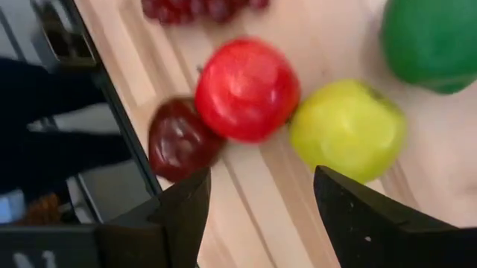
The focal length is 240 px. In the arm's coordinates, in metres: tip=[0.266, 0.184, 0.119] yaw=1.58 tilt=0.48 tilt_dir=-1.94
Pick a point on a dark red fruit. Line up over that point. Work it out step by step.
Dark red fruit: at (177, 141)
Where the gripper would land: (297, 142)
Error right in the image ≈ -0.098 m
Error up in the image ≈ -0.006 m
Image right, in the arm's axes = (cos(yaw), sin(yaw)) = (cos(1.58), sin(1.58)) = (-0.009, 1.000)
Image up, in the arm's axes = (-sin(yaw), cos(yaw)) = (-1.000, -0.009)
Move = error right * image right + error up * image up = -0.098 * (-0.009, 1.000) + (-0.006) * (-1.000, -0.009) = (0.007, -0.098) m
New position = tip + move = (0.266, 0.184) + (0.007, -0.098) = (0.273, 0.086) m
Distance to move = sqrt(0.007^2 + (-0.098)^2) = 0.098 m
Lined up before moving (within 0.02 m)? 0.098 >= 0.02, so no
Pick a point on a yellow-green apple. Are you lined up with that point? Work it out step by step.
Yellow-green apple: at (346, 129)
Where the gripper would land: (297, 142)
Error right in the image ≈ 0.033 m
Error up in the image ≈ 0.013 m
Image right, in the arm's axes = (cos(yaw), sin(yaw)) = (cos(1.58), sin(1.58)) = (-0.009, 1.000)
Image up, in the arm's axes = (-sin(yaw), cos(yaw)) = (-1.000, -0.009)
Move = error right * image right + error up * image up = 0.033 * (-0.009, 1.000) + 0.013 * (-1.000, -0.009) = (-0.013, 0.033) m
New position = tip + move = (0.266, 0.184) + (-0.013, 0.033) = (0.253, 0.217) m
Distance to move = sqrt((-0.013)^2 + 0.033^2) = 0.035 m
Lined up (within 0.02 m)? 0.035 >= 0.02, so no
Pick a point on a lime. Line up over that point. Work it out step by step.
Lime: at (432, 40)
Where the gripper would land: (297, 142)
Error right in the image ≈ 0.075 m
Error up in the image ≈ 0.067 m
Image right, in the arm's axes = (cos(yaw), sin(yaw)) = (cos(1.58), sin(1.58)) = (-0.009, 1.000)
Image up, in the arm's axes = (-sin(yaw), cos(yaw)) = (-1.000, -0.009)
Move = error right * image right + error up * image up = 0.075 * (-0.009, 1.000) + 0.067 * (-1.000, -0.009) = (-0.068, 0.074) m
New position = tip + move = (0.266, 0.184) + (-0.068, 0.074) = (0.198, 0.258) m
Distance to move = sqrt((-0.068)^2 + 0.074^2) = 0.100 m
Lined up before moving (within 0.02 m)? 0.100 >= 0.02, so no
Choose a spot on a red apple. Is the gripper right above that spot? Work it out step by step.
Red apple: at (246, 89)
Where the gripper would land: (297, 142)
Error right in the image ≈ -0.033 m
Error up in the image ≈ 0.038 m
Image right, in the arm's axes = (cos(yaw), sin(yaw)) = (cos(1.58), sin(1.58)) = (-0.009, 1.000)
Image up, in the arm's axes = (-sin(yaw), cos(yaw)) = (-1.000, -0.009)
Move = error right * image right + error up * image up = -0.033 * (-0.009, 1.000) + 0.038 * (-1.000, -0.009) = (-0.038, -0.033) m
New position = tip + move = (0.266, 0.184) + (-0.038, -0.033) = (0.228, 0.151) m
Distance to move = sqrt((-0.038)^2 + (-0.033)^2) = 0.050 m
Lined up (within 0.02 m)? 0.050 >= 0.02, so no
